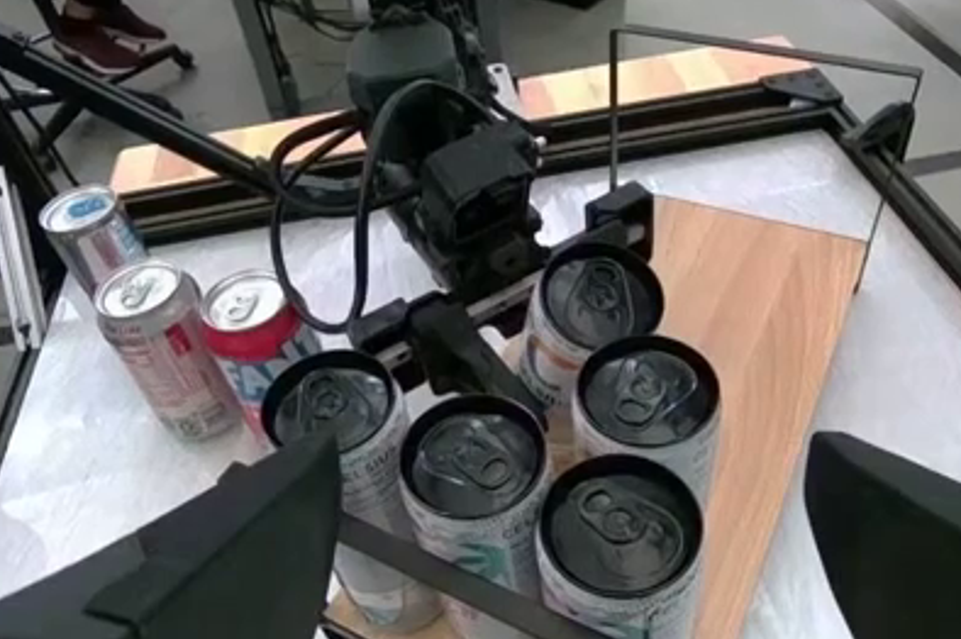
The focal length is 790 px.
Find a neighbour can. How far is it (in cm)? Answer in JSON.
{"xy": [647, 391], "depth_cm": 30.3}
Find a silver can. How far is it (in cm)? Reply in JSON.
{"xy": [150, 296], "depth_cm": 48.2}
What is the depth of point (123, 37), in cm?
280.4
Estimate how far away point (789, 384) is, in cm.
48.3
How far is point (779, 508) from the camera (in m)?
0.427
